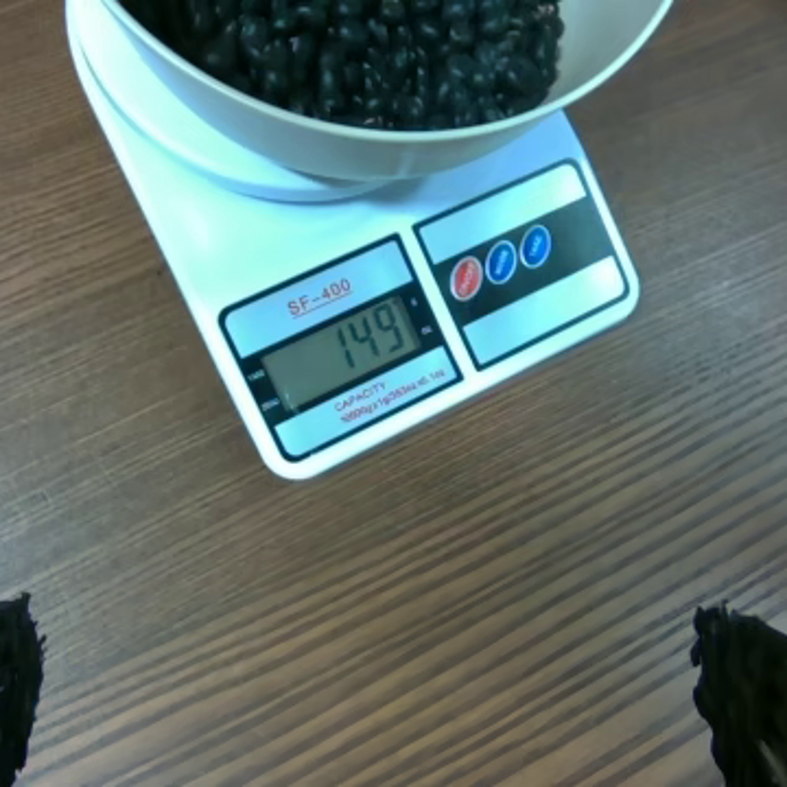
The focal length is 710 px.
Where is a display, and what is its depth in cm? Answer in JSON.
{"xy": [366, 339], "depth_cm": 24.1}
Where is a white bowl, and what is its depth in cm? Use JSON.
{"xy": [322, 149], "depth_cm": 17.4}
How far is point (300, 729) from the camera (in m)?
0.242
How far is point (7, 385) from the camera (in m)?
0.238
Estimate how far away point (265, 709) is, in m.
0.241
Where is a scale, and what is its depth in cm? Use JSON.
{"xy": [385, 294], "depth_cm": 24.2}
